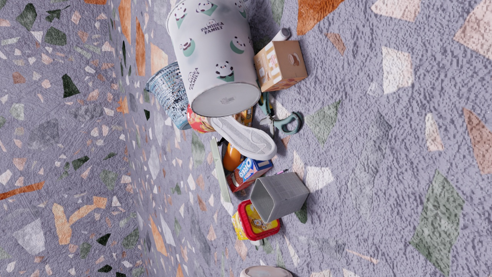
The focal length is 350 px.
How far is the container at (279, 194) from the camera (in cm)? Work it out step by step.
Edges: (252, 204), (304, 184)
Physical size across the view ≈ 14.2 cm
Size in the image = sqrt((304 - 252)^2 + (204 - 184)^2) = 56 px
Depth = focal length * physical size / size in the image = 350 * 14.2 / 56 = 88.8 cm
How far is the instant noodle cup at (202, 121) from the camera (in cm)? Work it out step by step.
Edges: (186, 110), (215, 131)
Physical size across the view ≈ 11.6 cm
Size in the image = sqrt((215 - 186)^2 + (131 - 110)^2) = 36 px
Depth = focal length * physical size / size in the image = 350 * 11.6 / 36 = 112.8 cm
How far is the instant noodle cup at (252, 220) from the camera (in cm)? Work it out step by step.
Edges: (231, 220), (279, 220)
Physical size across the view ≈ 14.2 cm
Size in the image = 279 - 231 = 48 px
Depth = focal length * physical size / size in the image = 350 * 14.2 / 48 = 103.5 cm
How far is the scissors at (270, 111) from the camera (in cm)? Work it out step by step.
Edges: (257, 102), (300, 129)
Physical size across the view ≈ 13.1 cm
Size in the image = sqrt((300 - 257)^2 + (129 - 102)^2) = 51 px
Depth = focal length * physical size / size in the image = 350 * 13.1 / 51 = 89.9 cm
